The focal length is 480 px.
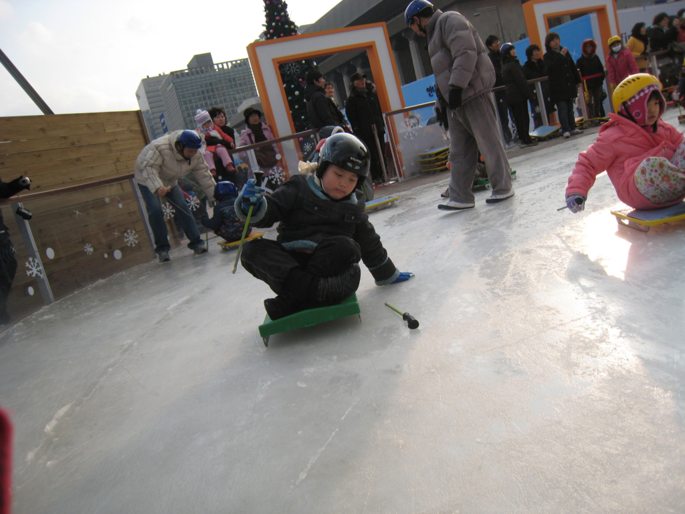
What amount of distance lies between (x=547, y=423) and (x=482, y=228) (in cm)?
231

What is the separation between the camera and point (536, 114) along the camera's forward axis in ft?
30.7

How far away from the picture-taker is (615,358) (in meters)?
1.46

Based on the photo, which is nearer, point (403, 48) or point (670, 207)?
point (670, 207)

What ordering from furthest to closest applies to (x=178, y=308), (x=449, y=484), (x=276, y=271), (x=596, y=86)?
(x=596, y=86) → (x=178, y=308) → (x=276, y=271) → (x=449, y=484)

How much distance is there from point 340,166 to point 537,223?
1646 mm

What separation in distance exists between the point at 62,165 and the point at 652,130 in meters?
6.33

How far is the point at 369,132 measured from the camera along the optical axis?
7750 millimetres

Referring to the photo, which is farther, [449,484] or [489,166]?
[489,166]

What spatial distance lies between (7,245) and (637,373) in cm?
450

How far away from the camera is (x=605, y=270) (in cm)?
214

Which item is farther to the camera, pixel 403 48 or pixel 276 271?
pixel 403 48

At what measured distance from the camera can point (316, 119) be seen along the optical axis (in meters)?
6.66

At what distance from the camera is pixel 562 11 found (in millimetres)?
11297

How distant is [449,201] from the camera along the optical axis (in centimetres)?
430

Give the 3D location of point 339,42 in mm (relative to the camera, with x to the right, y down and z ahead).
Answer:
(-53, -3796, 8477)

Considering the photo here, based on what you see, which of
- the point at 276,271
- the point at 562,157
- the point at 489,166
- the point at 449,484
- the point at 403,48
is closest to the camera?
the point at 449,484

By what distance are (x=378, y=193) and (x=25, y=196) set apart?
4.61 meters

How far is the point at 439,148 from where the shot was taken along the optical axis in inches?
329

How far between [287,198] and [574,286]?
135 cm

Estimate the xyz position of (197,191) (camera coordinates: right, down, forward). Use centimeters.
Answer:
(-189, -85, 621)

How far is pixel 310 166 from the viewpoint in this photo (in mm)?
2520

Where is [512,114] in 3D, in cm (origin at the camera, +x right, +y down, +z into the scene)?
(306, -257, 862)
